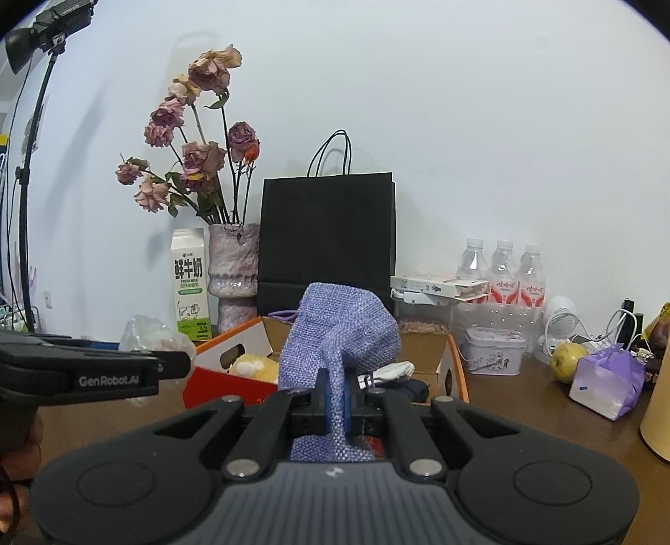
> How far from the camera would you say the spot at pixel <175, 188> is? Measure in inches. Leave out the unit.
22.8
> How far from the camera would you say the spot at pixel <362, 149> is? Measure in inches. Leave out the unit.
23.5
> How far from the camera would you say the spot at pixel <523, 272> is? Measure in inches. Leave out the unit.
21.0
